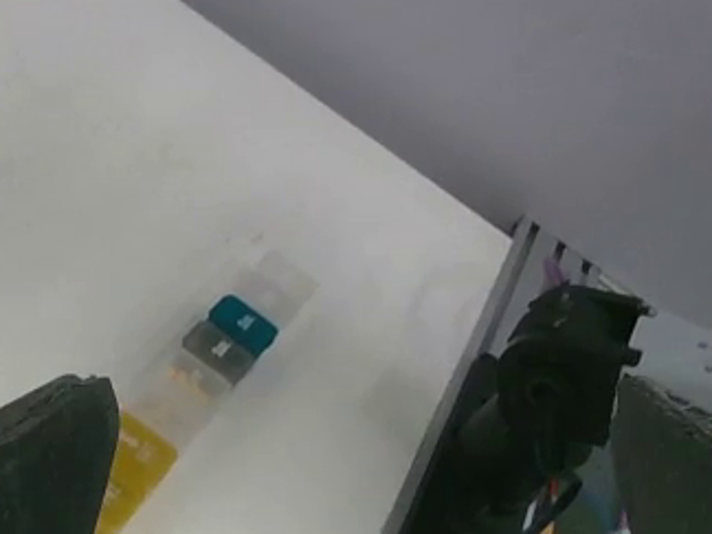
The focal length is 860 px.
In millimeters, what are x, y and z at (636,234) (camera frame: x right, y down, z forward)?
(251, -29, 771)

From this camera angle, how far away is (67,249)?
513 millimetres

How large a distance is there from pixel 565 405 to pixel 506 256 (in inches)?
11.63

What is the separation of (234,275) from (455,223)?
0.786 feet

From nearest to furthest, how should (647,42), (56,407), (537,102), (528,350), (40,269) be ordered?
(56,407) → (528,350) → (40,269) → (647,42) → (537,102)

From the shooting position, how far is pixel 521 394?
0.464 meters

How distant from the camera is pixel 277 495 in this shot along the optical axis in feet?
1.543

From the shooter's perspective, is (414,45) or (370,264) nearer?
(370,264)

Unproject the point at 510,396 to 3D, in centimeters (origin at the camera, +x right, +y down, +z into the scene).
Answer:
(8.5, 7.1, 47.0)

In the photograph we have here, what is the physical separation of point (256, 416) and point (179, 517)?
0.275 ft

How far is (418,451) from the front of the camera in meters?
0.542

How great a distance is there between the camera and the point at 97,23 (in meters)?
0.677

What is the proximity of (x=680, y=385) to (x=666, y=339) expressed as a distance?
3.0 centimetres

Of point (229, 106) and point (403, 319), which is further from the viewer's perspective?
point (229, 106)

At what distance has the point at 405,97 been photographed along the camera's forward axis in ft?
2.550

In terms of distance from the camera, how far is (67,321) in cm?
47.9

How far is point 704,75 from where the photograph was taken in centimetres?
68.4

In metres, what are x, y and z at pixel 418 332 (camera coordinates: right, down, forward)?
(0.045, 0.048, 0.619)

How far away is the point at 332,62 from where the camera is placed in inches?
30.82

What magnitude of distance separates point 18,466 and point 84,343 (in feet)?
1.247

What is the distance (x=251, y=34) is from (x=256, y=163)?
0.195m

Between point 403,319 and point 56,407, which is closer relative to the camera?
point 56,407

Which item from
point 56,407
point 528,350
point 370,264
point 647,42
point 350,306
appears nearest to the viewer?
point 56,407
